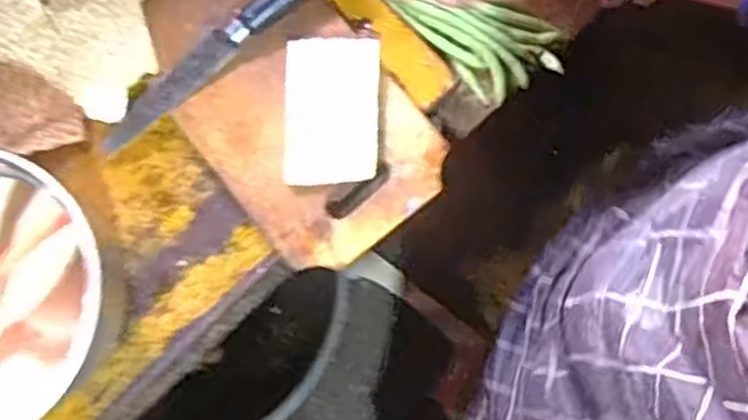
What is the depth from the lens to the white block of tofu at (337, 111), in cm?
62.6
